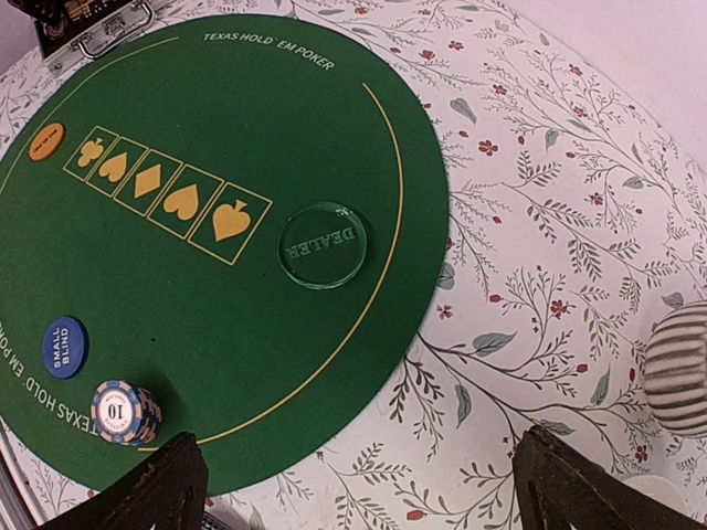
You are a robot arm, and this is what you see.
gripper advance to level with the blue button: 11.6cm
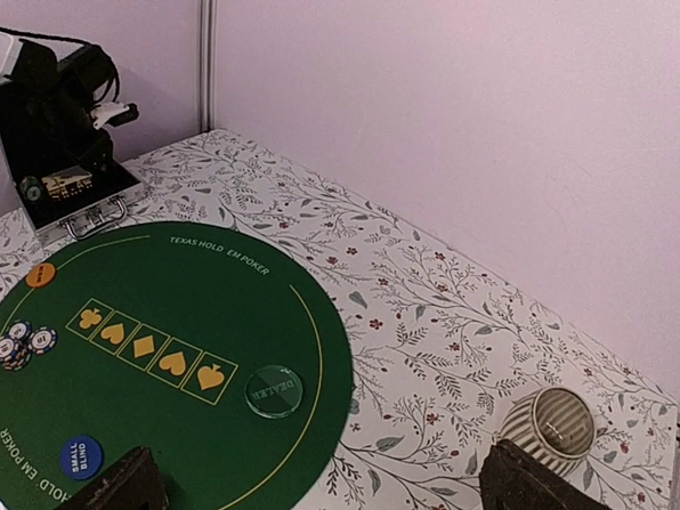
gripper advance to level with the ribbed grey cup: 18.5cm
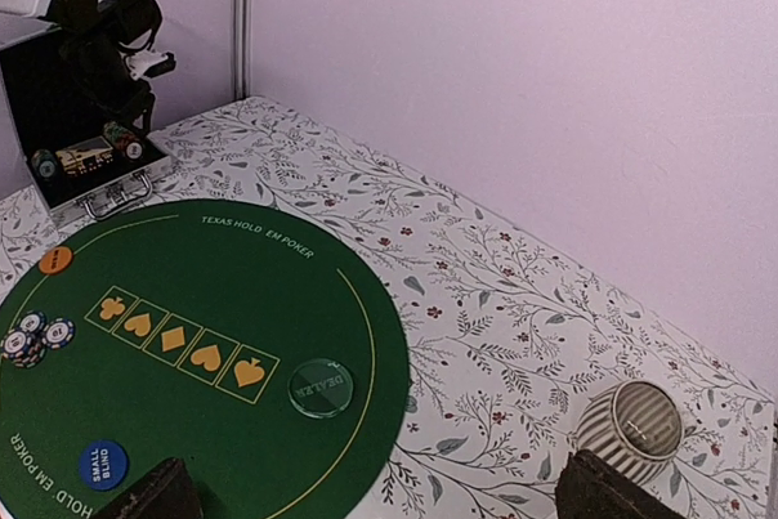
gripper advance to level with the ribbed grey cup: 19.1cm
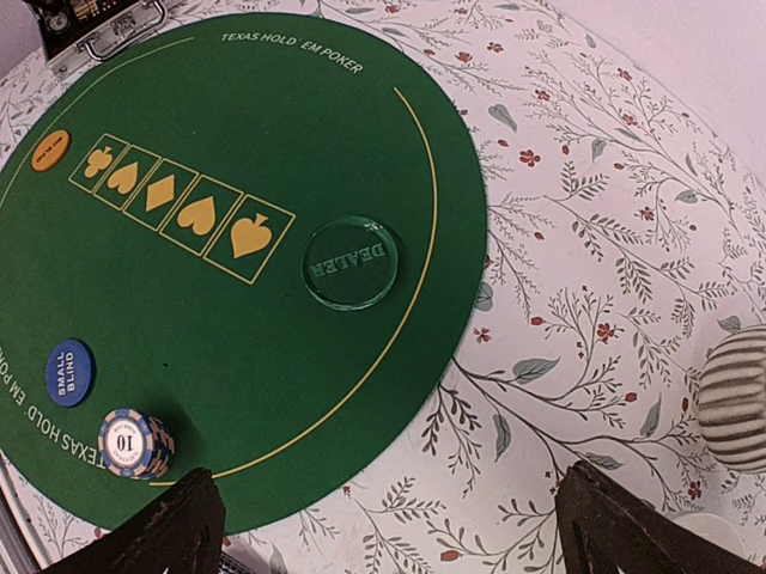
gripper advance to level with the blue button: 11.6cm
